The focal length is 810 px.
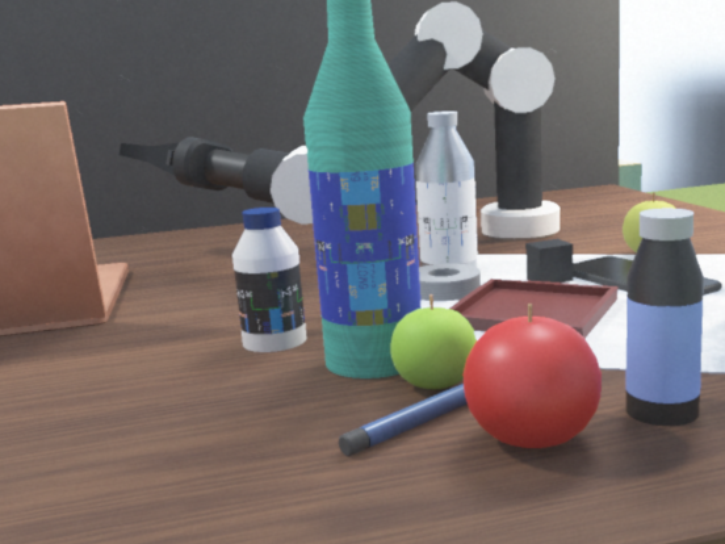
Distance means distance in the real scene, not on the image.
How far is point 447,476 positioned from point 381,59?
0.286 metres

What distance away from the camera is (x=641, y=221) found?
46.8cm

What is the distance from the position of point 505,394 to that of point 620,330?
24.9 centimetres

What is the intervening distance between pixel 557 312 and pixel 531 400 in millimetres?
278

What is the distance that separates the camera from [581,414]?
1.432 ft

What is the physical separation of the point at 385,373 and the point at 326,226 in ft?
0.378

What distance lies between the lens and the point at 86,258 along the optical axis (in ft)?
2.441

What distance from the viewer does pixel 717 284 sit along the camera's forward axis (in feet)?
2.370

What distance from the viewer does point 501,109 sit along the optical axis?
3.230 feet

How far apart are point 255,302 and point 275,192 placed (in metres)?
0.225

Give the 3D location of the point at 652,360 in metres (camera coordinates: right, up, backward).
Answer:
(0.171, -0.052, -0.471)

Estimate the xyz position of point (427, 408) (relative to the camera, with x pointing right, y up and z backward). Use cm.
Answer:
(4.1, -8.5, -50.4)

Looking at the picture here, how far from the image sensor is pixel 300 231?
115.0 centimetres

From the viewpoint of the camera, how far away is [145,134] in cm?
119.0

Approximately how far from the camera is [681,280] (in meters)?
0.456

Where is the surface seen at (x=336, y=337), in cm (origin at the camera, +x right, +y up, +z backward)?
(-1.9, -4.7, -58.9)

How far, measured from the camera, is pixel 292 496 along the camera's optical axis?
43.4cm
